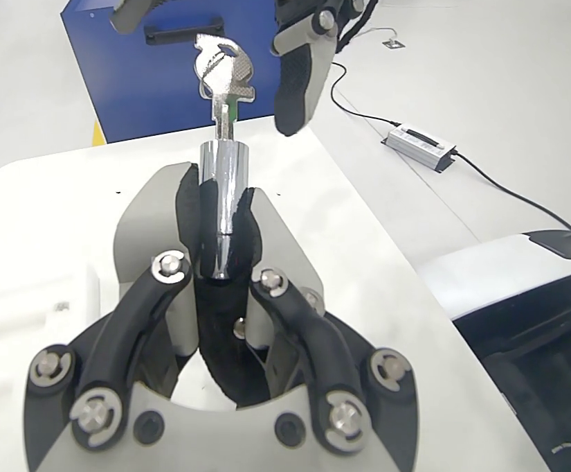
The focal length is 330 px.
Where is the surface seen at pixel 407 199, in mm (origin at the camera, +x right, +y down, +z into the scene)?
(483, -147, 1420)

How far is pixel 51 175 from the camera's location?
50.6cm

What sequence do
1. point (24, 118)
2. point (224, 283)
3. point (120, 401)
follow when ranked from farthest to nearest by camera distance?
1. point (24, 118)
2. point (224, 283)
3. point (120, 401)

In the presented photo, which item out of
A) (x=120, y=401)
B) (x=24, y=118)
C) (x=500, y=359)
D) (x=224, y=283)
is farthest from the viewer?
(x=24, y=118)

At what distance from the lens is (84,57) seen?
0.502 m

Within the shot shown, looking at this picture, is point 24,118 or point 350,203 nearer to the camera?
point 350,203

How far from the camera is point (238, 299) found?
0.365 ft

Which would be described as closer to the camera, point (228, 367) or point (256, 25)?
point (228, 367)

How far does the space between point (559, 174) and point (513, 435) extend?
64.26 inches

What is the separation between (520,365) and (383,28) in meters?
2.717

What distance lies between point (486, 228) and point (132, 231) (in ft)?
4.864

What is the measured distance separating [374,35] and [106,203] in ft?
8.870

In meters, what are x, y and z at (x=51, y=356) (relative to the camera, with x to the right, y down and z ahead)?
(-0.050, 0.027, 0.066)

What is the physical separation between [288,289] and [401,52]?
8.886 ft

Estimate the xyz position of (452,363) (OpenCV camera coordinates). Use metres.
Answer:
(0.166, 0.127, 0.377)

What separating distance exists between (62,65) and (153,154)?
2.256m

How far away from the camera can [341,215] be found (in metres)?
0.496

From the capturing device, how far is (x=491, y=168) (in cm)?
157.0

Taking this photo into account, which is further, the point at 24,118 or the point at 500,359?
the point at 24,118

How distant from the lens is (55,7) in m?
2.744

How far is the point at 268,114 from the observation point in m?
0.700

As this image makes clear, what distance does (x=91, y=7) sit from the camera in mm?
499

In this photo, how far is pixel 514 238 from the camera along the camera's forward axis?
0.859 metres
